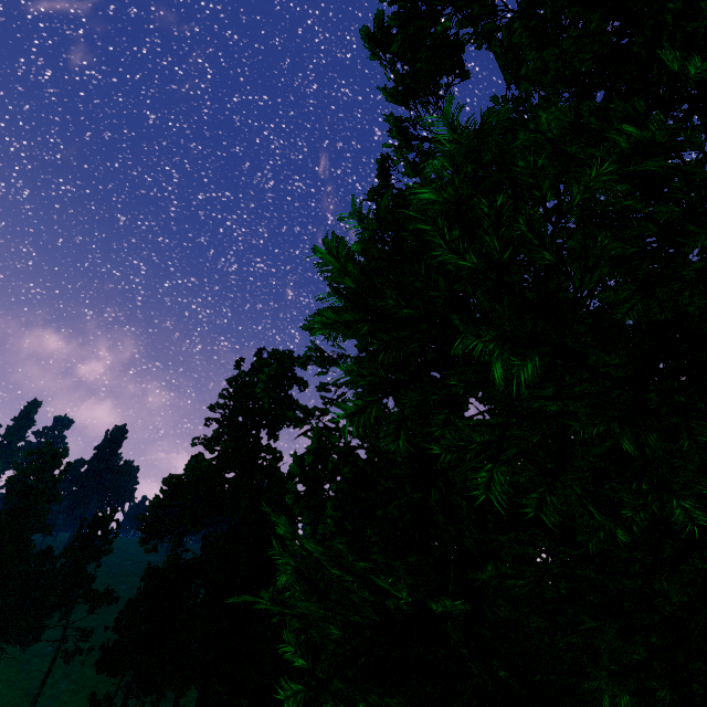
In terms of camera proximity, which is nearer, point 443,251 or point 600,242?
point 443,251

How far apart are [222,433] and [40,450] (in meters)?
56.7

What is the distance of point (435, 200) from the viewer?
2529mm

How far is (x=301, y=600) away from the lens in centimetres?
238

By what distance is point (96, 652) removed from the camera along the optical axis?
236ft

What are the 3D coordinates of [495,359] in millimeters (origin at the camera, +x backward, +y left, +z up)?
(-1870, -751, -32)

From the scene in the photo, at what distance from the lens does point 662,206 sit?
423cm

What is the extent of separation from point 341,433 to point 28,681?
3904 inches

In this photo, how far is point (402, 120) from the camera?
10.8m

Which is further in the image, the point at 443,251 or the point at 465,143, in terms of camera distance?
the point at 465,143

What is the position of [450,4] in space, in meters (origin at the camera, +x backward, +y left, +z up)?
(-8.58, -2.35, 8.46)

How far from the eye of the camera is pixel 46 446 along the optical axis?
237 ft

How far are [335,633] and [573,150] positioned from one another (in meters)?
5.89

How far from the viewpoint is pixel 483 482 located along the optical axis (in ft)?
7.32

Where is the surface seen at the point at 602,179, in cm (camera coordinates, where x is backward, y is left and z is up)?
(-254, -179, 125)

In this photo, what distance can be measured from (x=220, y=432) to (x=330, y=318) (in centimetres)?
4337

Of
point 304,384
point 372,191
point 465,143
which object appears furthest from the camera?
point 304,384

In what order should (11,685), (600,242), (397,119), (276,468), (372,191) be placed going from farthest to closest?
(11,685) > (276,468) > (372,191) > (397,119) > (600,242)

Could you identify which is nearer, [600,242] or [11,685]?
[600,242]

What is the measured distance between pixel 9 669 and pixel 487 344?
107m

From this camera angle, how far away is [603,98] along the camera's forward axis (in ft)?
67.7

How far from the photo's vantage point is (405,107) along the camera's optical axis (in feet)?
40.5

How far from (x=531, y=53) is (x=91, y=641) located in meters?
115
